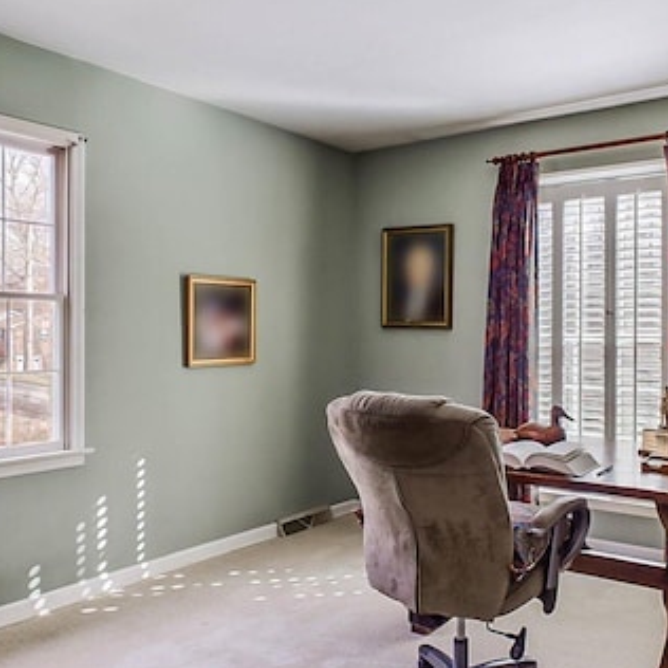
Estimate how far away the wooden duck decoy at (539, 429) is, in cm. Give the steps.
Endpoints: (510, 440), (565, 410)
Physical span ~ 26.4 cm
Apparent span = sqrt((565 - 510)**2 + (440 - 410)**2) = 63 px
Focal length ~ 730 px
Distance = focal length * physical span / apparent span = 730 * 26.4 / 63 = 305.9 cm
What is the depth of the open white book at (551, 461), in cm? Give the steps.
Endpoints: (502, 459), (598, 461)
Physical span ~ 35.8 cm
Apparent span = sqrt((598 - 502)**2 + (461 - 459)**2) = 96 px
Distance = focal length * physical span / apparent span = 730 * 35.8 / 96 = 272.2 cm
